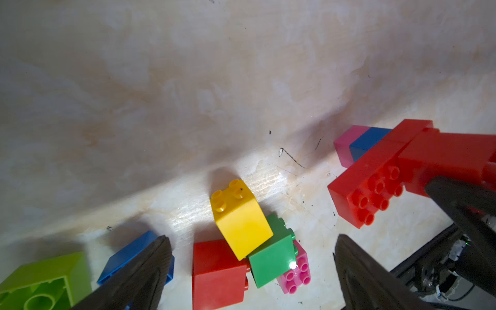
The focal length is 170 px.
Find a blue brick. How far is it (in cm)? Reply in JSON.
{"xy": [372, 136], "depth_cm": 16.0}
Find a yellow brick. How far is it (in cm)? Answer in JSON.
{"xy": [241, 223], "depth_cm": 12.4}
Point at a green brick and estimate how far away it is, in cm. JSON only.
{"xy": [272, 258], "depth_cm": 14.0}
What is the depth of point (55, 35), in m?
0.097
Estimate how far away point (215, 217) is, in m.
0.121
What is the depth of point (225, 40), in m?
0.128
